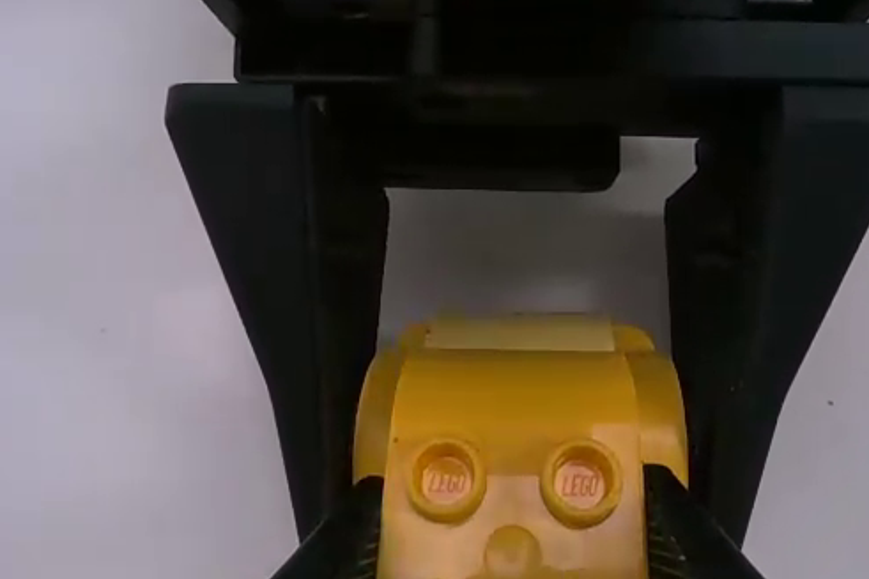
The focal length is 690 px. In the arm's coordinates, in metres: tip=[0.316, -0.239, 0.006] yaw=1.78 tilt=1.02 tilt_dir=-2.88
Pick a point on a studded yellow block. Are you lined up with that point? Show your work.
Studded yellow block: pixel (512, 431)
Going straight down, the gripper lands at: (512, 510)
Error right in the image ≈ 0.000 m
Error up in the image ≈ 0.007 m
Image right, in the arm's axes = (cos(yaw), sin(yaw)) = (cos(1.78), sin(1.78)) = (-0.208, 0.978)
Image up, in the arm's axes = (-sin(yaw), cos(yaw)) = (-0.978, -0.208)
Move = error right * image right + error up * image up = 0.000 * (-0.208, 0.978) + 0.007 * (-0.978, -0.208) = (-0.007, -0.001) m
Target = tip + move = (0.316, -0.239) + (-0.007, -0.001) = (0.309, -0.240) m
Length of the move = sqrt((-0.007)^2 + (-0.001)^2) = 0.007 m
Lined up (within 0.02 m)? 0.007 < 0.02, so yes
